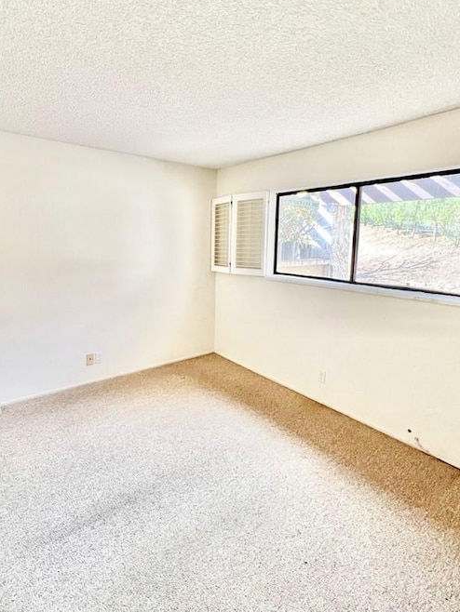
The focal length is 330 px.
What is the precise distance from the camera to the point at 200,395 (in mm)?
3228

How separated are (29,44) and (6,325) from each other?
2.18 m

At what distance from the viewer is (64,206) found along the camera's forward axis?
9.45 ft

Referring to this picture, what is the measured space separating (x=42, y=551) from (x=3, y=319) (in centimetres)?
184

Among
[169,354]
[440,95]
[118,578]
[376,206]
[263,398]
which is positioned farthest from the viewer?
[169,354]

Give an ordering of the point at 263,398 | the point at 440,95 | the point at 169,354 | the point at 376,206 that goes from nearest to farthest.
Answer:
1. the point at 440,95
2. the point at 376,206
3. the point at 263,398
4. the point at 169,354

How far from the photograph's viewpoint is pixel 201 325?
420cm

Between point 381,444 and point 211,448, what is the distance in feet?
4.05

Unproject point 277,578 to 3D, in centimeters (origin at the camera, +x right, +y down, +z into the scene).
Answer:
(20, 116, 157)

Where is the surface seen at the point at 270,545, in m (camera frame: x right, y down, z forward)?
(0.18, 1.14, 1.73)

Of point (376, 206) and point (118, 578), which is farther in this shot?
point (376, 206)

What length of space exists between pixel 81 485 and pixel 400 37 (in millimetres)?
2783

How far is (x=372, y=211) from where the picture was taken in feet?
8.83

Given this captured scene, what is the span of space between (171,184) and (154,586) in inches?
130

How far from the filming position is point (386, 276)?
8.83 feet

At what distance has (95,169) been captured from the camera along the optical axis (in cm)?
299

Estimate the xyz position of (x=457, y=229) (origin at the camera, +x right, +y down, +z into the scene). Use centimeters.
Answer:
(149, -52, 228)

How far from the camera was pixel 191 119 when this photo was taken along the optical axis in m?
2.27

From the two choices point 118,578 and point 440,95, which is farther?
point 440,95

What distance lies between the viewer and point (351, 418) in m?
2.95

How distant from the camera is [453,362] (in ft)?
7.65

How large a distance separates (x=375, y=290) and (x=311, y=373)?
101 centimetres

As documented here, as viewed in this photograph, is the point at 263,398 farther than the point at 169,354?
No
